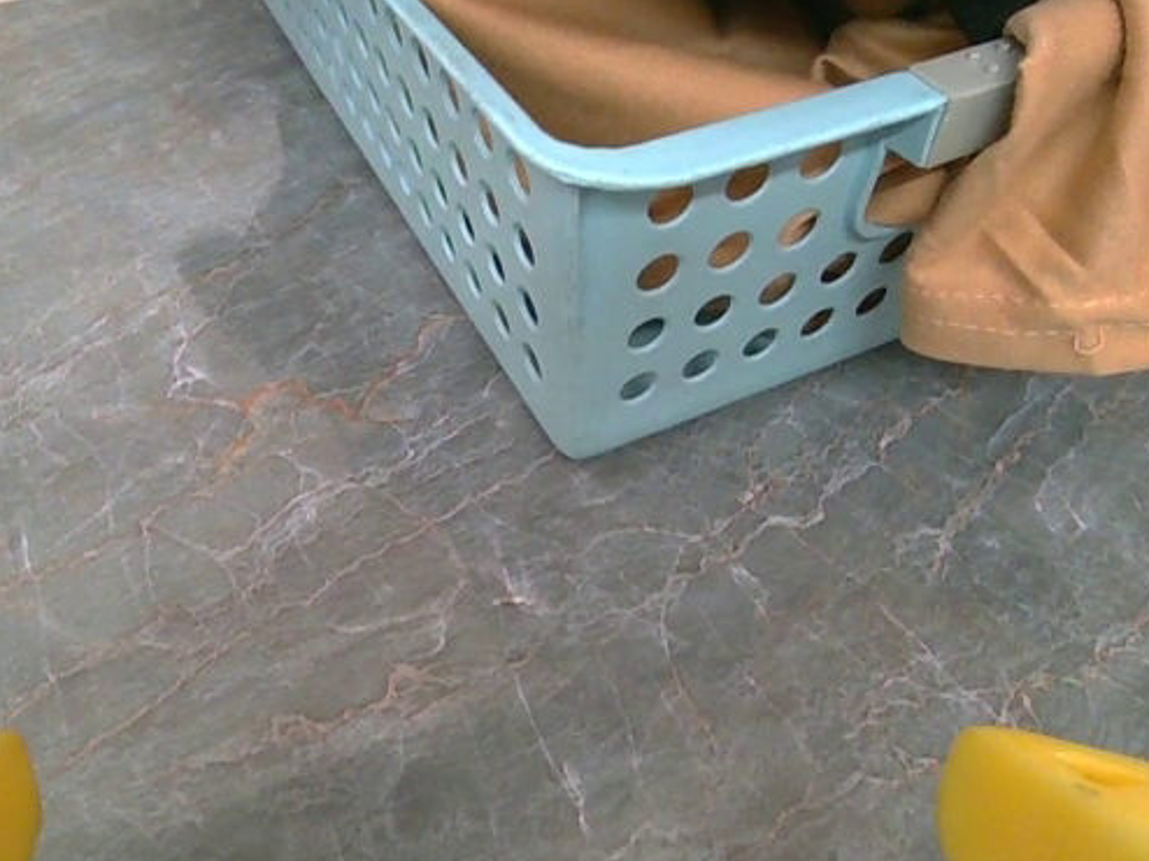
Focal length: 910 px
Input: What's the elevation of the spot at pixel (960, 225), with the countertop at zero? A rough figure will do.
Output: Approx. 2 inches.
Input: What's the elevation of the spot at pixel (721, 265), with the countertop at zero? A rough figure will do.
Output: Approx. 2 inches.
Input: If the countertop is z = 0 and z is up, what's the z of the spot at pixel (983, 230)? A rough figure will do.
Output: Approx. 2 inches.
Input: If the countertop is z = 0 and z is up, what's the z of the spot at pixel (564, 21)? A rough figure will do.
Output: Approx. 3 inches.
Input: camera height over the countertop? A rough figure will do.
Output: Approx. 6 inches.
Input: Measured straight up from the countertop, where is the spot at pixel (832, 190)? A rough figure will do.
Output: Approx. 3 inches.
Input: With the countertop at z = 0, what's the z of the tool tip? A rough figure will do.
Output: Approx. 3 inches.
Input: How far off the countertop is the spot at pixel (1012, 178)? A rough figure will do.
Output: Approx. 3 inches.
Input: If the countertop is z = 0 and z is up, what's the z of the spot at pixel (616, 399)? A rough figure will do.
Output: Approx. 1 inch.
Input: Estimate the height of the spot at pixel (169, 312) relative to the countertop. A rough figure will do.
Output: Approx. 0 inches.
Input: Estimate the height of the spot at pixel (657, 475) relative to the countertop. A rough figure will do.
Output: Approx. 0 inches.
